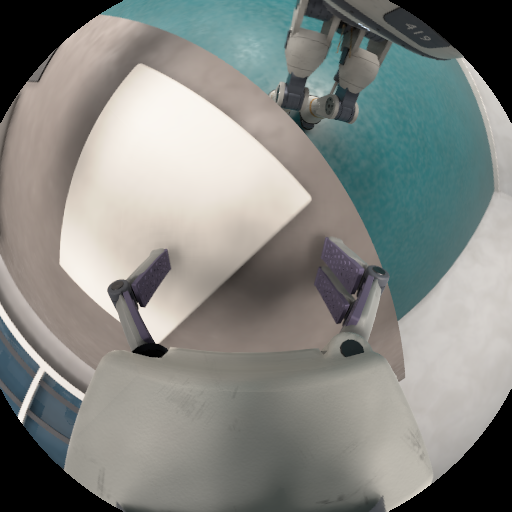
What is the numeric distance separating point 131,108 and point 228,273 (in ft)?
0.60

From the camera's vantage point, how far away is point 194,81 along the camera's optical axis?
8.6 cm

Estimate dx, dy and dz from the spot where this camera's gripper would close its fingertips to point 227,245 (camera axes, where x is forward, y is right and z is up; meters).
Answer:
(0.016, -0.016, 0.013)

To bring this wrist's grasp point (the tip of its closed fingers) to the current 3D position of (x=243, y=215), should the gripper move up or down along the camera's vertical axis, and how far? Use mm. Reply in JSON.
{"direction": "up", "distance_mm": 36}

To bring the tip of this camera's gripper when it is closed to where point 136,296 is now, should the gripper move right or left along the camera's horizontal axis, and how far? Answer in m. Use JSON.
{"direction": "left", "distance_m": 0.062}

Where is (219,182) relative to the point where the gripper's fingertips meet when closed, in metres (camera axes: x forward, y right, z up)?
(-0.008, -0.019, 0.060)

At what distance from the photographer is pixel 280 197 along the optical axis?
5.09 inches

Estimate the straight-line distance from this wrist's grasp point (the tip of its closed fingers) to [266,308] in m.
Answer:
0.09

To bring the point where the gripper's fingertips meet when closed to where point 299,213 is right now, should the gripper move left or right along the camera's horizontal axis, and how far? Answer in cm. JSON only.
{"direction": "right", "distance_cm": 4.7}

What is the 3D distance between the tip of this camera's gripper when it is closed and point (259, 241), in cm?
2.5

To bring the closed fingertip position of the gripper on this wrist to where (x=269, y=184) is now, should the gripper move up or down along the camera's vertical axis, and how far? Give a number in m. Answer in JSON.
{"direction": "up", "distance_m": 0.058}

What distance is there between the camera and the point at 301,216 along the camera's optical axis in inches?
5.79

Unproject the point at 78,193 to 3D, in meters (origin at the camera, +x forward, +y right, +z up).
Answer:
(0.109, -0.195, 0.069)

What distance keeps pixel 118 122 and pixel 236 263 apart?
17.8 cm

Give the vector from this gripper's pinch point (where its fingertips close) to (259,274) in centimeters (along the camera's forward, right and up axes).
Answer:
(4.3, 1.2, -1.5)

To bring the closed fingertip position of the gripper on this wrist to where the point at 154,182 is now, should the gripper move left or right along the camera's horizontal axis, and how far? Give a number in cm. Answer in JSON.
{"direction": "left", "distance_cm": 7.5}

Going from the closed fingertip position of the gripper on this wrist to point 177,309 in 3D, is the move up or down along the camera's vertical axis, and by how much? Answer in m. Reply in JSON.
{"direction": "down", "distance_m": 0.058}

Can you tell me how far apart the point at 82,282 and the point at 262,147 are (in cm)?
29.2

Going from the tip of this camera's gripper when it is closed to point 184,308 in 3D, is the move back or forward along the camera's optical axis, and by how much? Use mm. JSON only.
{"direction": "forward", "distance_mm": 50}

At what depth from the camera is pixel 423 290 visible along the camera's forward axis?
1.33 m
